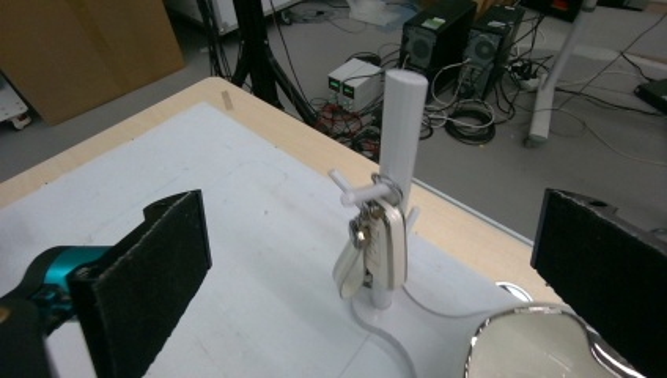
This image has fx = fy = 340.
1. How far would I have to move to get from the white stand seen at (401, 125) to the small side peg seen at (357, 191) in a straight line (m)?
about 0.04 m
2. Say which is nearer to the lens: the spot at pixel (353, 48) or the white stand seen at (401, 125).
the white stand seen at (401, 125)
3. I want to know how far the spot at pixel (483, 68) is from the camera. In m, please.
about 1.49 m
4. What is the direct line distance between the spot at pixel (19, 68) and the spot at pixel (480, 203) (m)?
about 1.97 m
